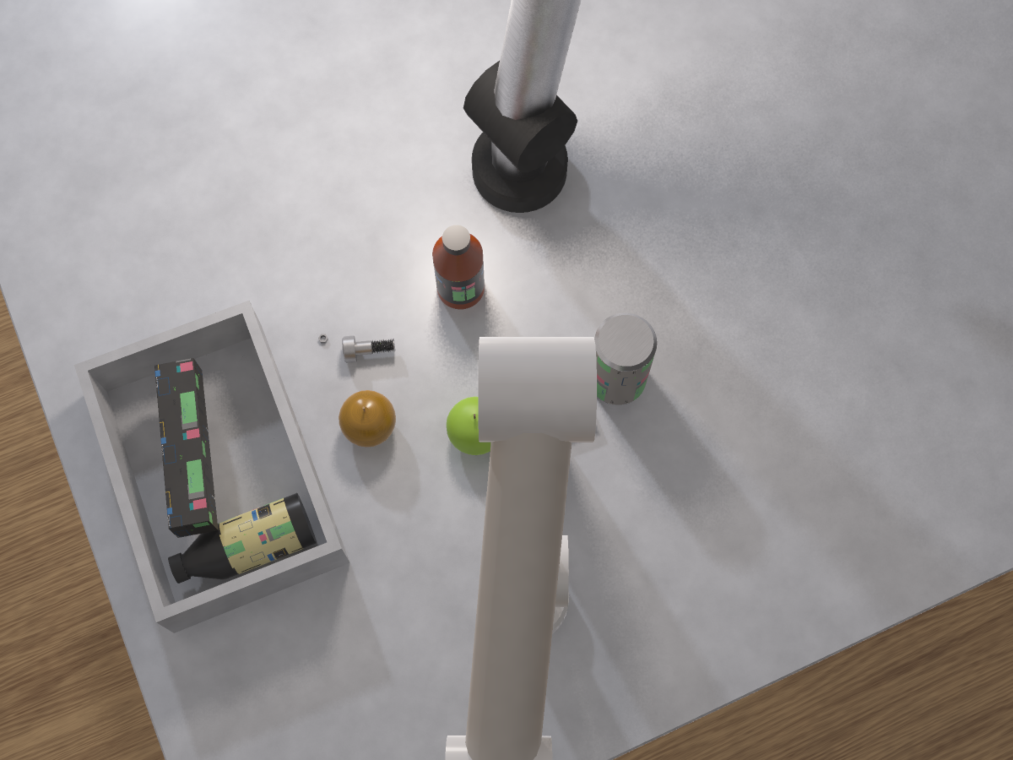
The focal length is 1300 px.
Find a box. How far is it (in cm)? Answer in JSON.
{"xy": [186, 448], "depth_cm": 137.1}
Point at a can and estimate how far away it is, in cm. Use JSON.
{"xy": [623, 357], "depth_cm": 136.5}
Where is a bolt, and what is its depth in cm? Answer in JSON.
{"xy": [364, 348], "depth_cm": 147.6}
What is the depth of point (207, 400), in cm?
147.6
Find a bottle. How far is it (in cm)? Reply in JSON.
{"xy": [458, 268], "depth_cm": 141.9}
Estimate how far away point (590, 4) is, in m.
1.652
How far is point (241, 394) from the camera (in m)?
1.478
